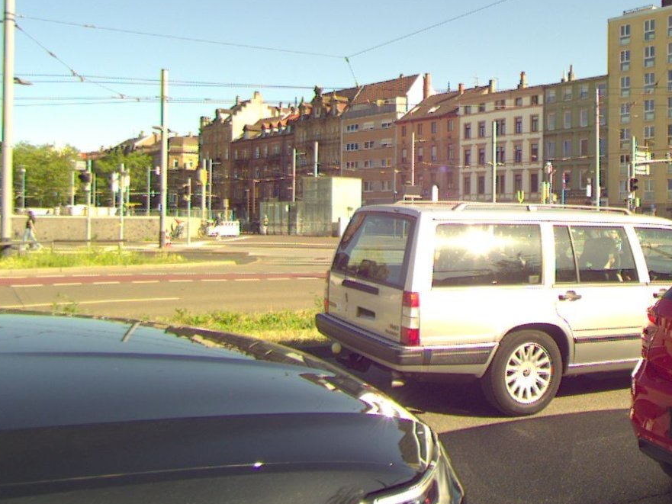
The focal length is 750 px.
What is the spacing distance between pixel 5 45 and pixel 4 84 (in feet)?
3.31

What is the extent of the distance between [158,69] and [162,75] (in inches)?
10.6

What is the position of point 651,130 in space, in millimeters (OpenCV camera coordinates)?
(32619, -12029, 73332)

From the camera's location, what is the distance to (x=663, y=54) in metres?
72.1

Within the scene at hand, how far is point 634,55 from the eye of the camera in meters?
74.6

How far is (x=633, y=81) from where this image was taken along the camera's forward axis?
7482cm

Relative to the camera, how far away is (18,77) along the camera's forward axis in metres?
21.7

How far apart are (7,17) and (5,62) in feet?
3.78

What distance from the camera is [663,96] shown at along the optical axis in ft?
237

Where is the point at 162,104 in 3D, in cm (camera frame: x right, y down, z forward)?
(-704, -599, 3255)

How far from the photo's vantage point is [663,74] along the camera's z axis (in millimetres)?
72217

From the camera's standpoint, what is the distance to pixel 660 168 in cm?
7262

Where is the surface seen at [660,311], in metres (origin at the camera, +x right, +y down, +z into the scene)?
(1.59, 0.29, 3.50)

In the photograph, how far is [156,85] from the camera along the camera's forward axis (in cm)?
3234

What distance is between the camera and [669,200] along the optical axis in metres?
72.1
